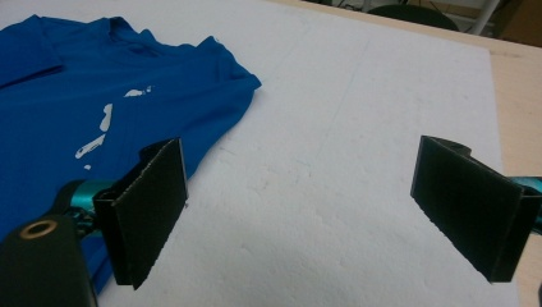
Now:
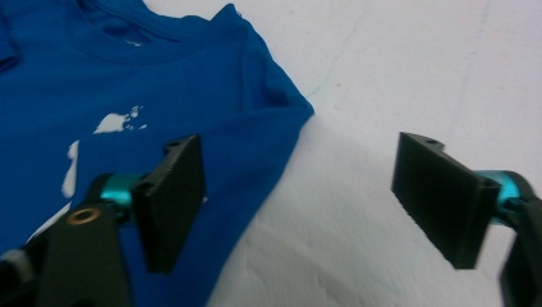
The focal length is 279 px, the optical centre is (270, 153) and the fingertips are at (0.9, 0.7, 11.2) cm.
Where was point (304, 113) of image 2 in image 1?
[256, 82]
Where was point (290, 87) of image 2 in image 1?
[248, 73]
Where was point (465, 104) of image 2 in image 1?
[352, 86]
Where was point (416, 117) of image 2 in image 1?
[323, 92]
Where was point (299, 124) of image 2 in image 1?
[253, 90]
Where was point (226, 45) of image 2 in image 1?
[208, 56]
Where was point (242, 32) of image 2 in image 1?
[218, 49]
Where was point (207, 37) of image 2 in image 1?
[196, 53]
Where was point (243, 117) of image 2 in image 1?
[218, 86]
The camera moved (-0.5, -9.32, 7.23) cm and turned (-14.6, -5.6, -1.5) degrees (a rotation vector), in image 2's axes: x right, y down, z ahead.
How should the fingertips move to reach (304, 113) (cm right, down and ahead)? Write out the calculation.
In image 1: (256, 82)
Lens distortion: small
Without the rotation = (256, 82) rotated by (14.6, 5.6, 1.5) degrees = (286, -1)
Parallax in y = -1 − 113 = -114 px
Pixels from centre = -1 − 153 = -154 px
Depth = (focal length × move down − pixels from centre × move ahead) / parallax = (279 × (-9.32) − (-154) × 7.23) / (-114) = (-2600.28 − (-1113.42)) / (-114) = -1486.86 / (-114) = 13.0 cm
Right of the camera = (x − centre x) × depth / focal length = (304 − 270) × 13.0 / 279 = 1.6 cm
Down from the camera = (y − centre y) × depth / focal length = (113 − 153) × 13.0 / 279 = -1.9 cm
From the fingertips = (right, down, depth) − fingertips = (1.6, -1.9, 13.0) − (0.9, 0.7, 11.2) = (0.7, -2.6, 1.8) cm
Between the fingers? no
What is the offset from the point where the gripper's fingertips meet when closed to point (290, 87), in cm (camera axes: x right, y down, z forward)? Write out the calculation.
In image 1: (248, 73)
Lens distortion: small
Without the rotation = (248, 73) rotated by (14.6, 5.6, 1.5) degrees = (278, -12)
Parallax in y = -12 − 87 = -99 px
Pixels from centre = -12 − 153 = -165 px
Depth = (focal length × move down − pixels from centre × move ahead) / parallax = (279 × (-9.32) − (-165) × 7.23) / (-99) = (-2600.28 − (-1192.95)) / (-99) = -1407.33 / (-99) = 14.2 cm
Right of the camera = (x − centre x) × depth / focal length = (290 − 270) × 14.2 / 279 = 1.0 cm
Down from the camera = (y − centre y) × depth / focal length = (87 − 153) × 14.2 / 279 = -3.4 cm
From the fingertips = (right, down, depth) − fingertips = (1.0, -3.4, 14.2) − (0.9, 0.7, 11.2) = (0.1, -4.1, 3.0) cm
Between the fingers? no
